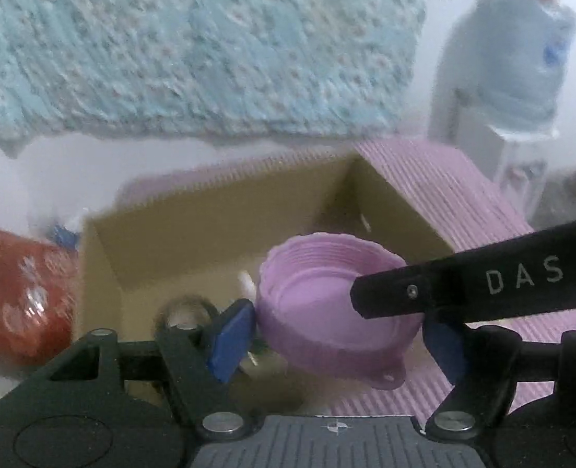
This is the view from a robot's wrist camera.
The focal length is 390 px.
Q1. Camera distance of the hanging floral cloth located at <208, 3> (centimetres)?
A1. 78.4

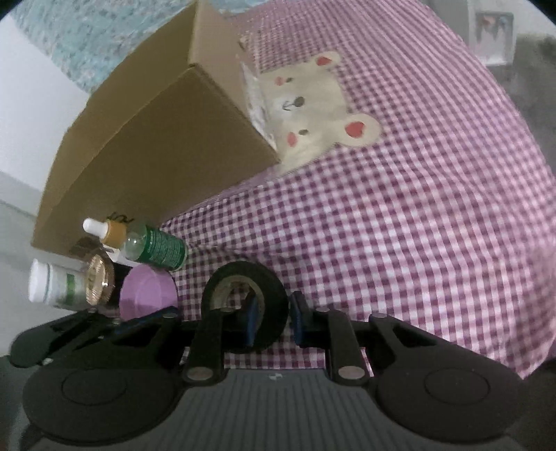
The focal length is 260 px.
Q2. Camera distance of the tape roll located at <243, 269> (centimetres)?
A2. 14.7

